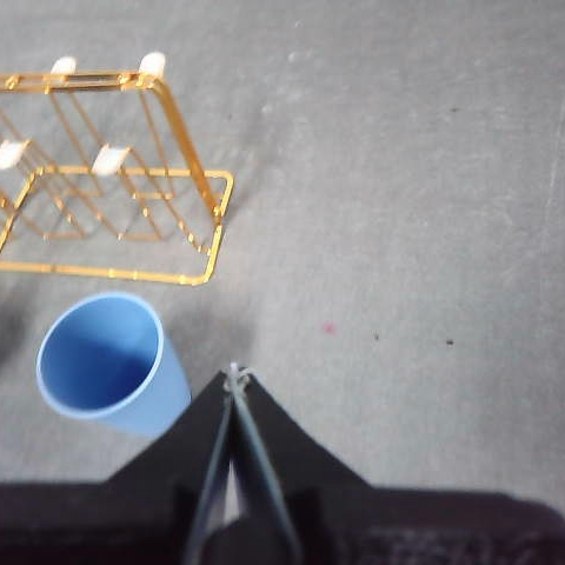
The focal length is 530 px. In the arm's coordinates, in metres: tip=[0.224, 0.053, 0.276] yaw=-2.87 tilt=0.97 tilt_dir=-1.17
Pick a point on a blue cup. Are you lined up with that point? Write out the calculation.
Blue cup: at (107, 364)
Spot straight below the gripper: (307, 540)
Error right in the image ~ -0.136 m
Error up in the image ~ 0.114 m
Image right, in the arm's axes = (cos(yaw), sin(yaw)) = (cos(-2.87), sin(-2.87)) = (-0.963, -0.268)
Image up, in the arm's axes = (-sin(yaw), cos(yaw)) = (0.268, -0.963)
Move = error right * image right + error up * image up = -0.136 * (-0.963, -0.268) + 0.114 * (0.268, -0.963) = (0.162, -0.073) m
Goal = tip + move = (0.224, 0.053) + (0.162, -0.073) = (0.386, -0.020) m
Distance to move = sqrt(0.162**2 + (-0.073)**2) = 0.178 m
Lined up (within 0.02 m)? 0.178 >= 0.02, so no
